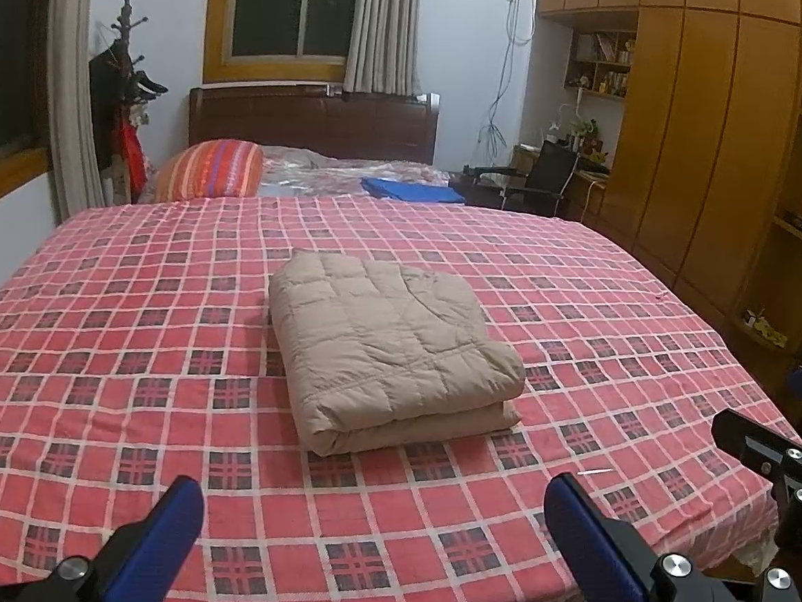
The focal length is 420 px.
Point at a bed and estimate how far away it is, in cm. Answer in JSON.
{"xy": [29, 411], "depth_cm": 35.9}
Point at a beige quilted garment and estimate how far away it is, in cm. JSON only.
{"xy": [393, 347], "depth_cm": 40.4}
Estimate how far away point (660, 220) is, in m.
1.676
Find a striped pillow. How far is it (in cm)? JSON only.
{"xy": [215, 170], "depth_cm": 151.0}
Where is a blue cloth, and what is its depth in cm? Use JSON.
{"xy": [412, 190], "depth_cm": 203.5}
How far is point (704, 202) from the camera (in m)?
1.371
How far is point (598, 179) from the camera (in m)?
2.187
